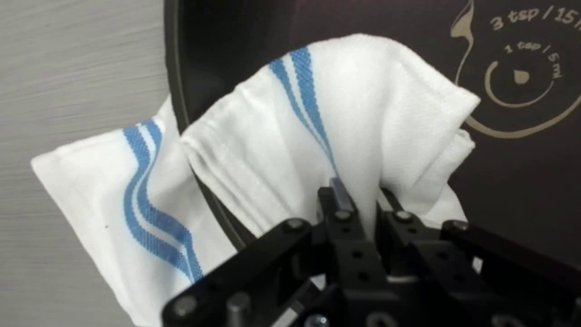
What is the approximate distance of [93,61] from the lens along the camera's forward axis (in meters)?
0.231

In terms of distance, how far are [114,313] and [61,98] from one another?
0.213 m

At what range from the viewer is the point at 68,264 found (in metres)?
0.322

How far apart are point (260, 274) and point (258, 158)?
0.080 meters

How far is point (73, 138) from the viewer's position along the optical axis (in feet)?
0.854

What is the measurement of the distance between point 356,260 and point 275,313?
3.4 cm

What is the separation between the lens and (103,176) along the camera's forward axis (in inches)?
8.89

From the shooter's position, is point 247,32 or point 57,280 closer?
point 247,32

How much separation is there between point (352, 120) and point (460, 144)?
5.3 centimetres

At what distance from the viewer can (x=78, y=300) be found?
34.0 centimetres

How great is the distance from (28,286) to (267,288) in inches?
14.98

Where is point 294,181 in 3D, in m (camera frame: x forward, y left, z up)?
(0.167, -0.002, -0.008)

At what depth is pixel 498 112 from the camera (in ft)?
0.598

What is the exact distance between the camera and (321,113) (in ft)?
0.506

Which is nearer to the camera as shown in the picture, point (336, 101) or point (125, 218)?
point (336, 101)

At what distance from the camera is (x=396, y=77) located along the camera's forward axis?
0.151 meters

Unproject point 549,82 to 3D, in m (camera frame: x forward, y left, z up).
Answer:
(0.170, -0.132, 0.042)

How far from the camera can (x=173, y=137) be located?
0.719ft

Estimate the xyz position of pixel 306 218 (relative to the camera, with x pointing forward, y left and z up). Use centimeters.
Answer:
(17.0, -0.8, -2.8)

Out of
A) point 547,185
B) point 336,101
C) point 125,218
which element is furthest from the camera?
point 125,218

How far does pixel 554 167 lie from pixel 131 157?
257 mm

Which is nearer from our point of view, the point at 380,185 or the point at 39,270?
the point at 380,185

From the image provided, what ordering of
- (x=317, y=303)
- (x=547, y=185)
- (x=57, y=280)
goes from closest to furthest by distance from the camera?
(x=317, y=303) → (x=547, y=185) → (x=57, y=280)
